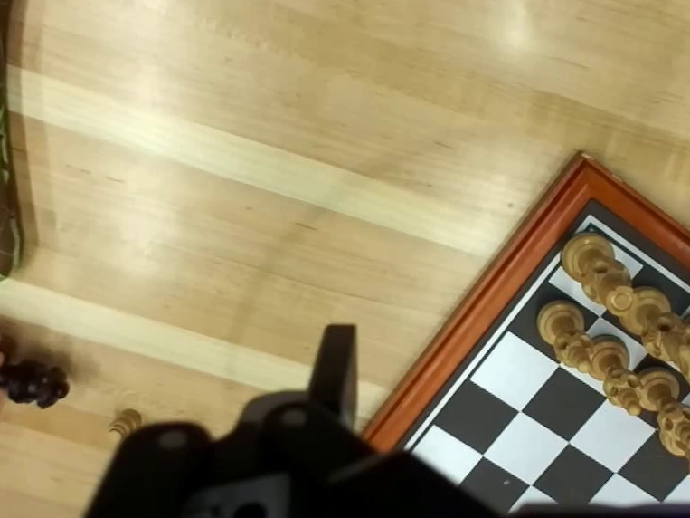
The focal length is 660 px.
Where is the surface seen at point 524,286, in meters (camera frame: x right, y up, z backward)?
(0.110, -0.017, -0.394)

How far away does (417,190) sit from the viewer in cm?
40.5

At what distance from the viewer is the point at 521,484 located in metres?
0.427

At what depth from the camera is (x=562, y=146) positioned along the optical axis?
387mm

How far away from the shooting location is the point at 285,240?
424 mm

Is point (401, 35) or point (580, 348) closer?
point (580, 348)

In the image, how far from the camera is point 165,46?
0.404 m

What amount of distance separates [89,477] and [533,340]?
327 millimetres

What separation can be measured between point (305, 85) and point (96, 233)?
0.163m

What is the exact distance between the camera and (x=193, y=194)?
0.424m

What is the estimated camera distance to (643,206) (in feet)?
1.233

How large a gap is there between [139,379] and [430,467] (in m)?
0.403

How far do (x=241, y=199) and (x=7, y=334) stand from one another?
0.615 ft

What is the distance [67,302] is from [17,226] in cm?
5.5

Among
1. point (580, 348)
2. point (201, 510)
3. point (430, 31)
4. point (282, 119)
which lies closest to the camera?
point (201, 510)

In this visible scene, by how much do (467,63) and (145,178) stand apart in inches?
8.18

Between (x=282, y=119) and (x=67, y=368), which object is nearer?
(x=282, y=119)

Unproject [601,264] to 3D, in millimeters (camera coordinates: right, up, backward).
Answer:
(134, -3, -336)

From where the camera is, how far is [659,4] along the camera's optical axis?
360 mm

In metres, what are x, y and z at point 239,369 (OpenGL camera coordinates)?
(-0.070, -0.074, -0.451)

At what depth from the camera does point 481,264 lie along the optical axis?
1.348ft

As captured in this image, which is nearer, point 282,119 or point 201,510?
point 201,510

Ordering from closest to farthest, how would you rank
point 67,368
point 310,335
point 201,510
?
point 201,510
point 310,335
point 67,368
